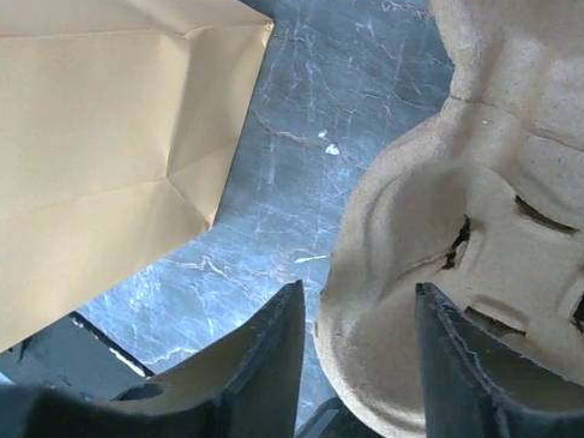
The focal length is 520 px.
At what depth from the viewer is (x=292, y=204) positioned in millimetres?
246

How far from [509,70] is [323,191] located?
133mm

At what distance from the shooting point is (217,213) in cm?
27.2

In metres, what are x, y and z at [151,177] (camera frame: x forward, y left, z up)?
(0.198, 0.050, 0.015)

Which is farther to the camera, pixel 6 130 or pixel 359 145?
pixel 359 145

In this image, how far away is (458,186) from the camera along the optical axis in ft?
0.497

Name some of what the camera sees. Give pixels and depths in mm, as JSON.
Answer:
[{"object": "two-cup carrier", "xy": [578, 185], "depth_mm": 106}]

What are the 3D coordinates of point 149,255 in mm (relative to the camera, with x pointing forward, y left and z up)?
(233, 60, -16)

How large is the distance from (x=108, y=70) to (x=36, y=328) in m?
0.099

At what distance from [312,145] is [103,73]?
0.317 feet

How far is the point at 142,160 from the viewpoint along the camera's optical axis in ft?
0.621

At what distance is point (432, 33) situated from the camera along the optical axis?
0.609 ft

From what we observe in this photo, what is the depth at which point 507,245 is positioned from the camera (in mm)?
161

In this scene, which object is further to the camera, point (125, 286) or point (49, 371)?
point (49, 371)

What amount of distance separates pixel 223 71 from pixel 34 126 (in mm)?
78

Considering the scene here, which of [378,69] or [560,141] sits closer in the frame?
[560,141]

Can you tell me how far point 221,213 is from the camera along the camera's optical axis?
27.1cm

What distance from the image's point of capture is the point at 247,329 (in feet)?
0.352
